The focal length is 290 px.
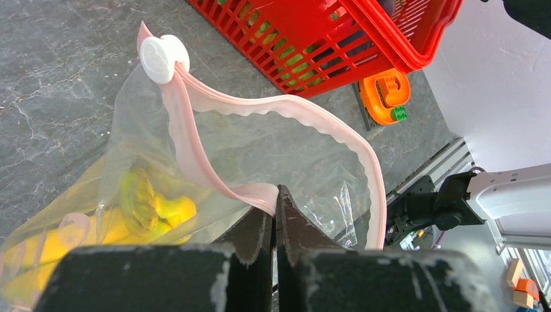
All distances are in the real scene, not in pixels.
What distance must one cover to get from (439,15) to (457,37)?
419mm

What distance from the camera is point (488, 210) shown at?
44.7 cm

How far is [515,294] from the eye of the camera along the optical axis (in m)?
0.73

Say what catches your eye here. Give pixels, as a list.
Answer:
- white slider (162, 58)
- pale pink zipper (191, 134)

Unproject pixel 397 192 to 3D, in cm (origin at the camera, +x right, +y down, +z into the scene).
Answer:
(25.2, 7.6, 59.5)

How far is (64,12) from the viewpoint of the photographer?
357 millimetres

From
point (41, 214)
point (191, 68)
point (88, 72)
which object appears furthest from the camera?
point (191, 68)

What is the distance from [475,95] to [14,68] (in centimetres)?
85.8

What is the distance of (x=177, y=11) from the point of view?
429 millimetres

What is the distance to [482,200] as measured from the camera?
17.46 inches

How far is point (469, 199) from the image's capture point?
45.5 cm

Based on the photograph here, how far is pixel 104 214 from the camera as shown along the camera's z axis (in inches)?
12.21

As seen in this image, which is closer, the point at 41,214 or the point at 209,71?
the point at 41,214

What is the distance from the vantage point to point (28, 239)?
0.970 ft

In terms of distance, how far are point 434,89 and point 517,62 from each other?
0.18 metres

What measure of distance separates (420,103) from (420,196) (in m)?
0.26

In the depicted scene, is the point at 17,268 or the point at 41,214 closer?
the point at 17,268

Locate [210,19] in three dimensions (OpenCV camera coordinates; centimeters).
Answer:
(-9.7, -20.4, 43.4)
